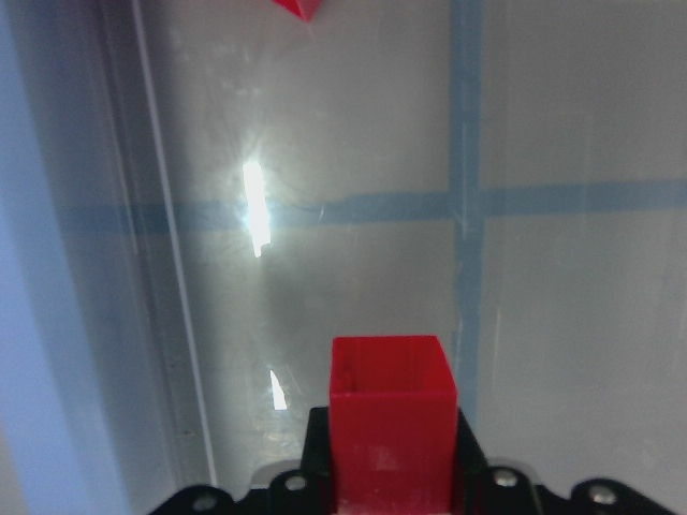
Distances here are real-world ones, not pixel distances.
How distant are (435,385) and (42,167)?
0.177 m

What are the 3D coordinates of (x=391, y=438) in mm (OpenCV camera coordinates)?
(11, 46, 127)

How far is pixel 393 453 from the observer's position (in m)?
0.128

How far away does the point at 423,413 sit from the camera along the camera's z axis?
0.125 metres

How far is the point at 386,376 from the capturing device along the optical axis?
0.485ft

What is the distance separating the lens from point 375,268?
24.4 cm

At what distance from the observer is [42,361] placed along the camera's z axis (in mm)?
214

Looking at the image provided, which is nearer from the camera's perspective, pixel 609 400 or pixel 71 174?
pixel 71 174

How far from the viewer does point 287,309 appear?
250 millimetres

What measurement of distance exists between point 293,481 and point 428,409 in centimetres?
3.7

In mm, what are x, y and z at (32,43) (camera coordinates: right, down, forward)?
(-121, -82, 189)

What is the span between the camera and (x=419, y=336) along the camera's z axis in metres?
0.154

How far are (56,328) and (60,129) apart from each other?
8.5 centimetres

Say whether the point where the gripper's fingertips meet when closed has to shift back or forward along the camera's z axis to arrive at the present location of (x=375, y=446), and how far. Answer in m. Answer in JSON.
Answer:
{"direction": "back", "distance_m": 0.033}

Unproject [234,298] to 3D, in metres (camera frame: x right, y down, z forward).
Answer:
(-0.057, 0.021, 0.248)

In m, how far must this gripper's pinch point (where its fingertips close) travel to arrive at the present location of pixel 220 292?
0.122

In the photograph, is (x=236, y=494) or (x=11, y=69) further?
(x=236, y=494)

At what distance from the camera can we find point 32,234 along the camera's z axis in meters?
0.202

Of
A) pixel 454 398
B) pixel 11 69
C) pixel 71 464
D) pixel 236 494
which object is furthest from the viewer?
pixel 236 494

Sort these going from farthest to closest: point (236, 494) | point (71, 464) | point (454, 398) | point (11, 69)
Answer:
1. point (236, 494)
2. point (71, 464)
3. point (11, 69)
4. point (454, 398)

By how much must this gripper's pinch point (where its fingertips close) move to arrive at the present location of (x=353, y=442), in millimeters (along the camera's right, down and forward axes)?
(-10, -11, -34)

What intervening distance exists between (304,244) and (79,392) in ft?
0.406

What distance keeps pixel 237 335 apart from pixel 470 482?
163mm

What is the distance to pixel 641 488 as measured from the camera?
11.07 inches

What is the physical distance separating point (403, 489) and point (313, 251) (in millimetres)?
132

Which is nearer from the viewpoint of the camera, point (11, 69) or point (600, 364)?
point (11, 69)

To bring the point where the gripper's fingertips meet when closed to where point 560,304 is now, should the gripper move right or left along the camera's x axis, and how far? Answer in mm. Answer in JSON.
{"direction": "right", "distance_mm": 94}
